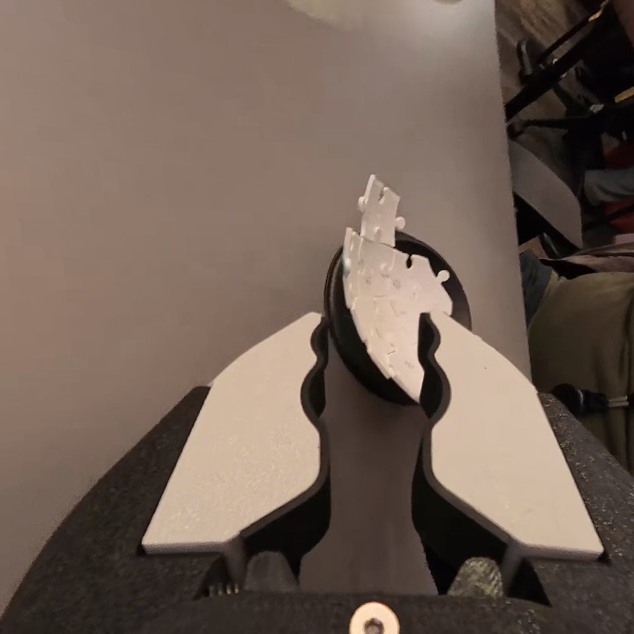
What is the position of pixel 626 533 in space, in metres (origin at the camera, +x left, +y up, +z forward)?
(-0.049, -0.034, 0.056)

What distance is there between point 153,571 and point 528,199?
567 millimetres

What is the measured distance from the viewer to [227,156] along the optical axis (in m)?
0.181

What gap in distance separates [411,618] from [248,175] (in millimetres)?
172

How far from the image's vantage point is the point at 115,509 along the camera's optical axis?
7.0 centimetres

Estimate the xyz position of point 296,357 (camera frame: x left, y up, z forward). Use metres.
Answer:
(0.004, -0.010, 0.105)

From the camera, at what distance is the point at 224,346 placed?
15.8 centimetres

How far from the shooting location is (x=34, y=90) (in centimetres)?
15.3

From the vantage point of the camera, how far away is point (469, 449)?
0.074 metres

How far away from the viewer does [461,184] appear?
258 mm

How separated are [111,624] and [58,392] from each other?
0.303 ft

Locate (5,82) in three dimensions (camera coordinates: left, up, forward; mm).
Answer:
(95, 72, 150)

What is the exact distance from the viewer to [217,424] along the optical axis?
0.086m

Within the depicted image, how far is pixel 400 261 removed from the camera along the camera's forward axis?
0.627ft

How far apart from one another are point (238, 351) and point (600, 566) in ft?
0.428

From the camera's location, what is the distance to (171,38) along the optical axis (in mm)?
184
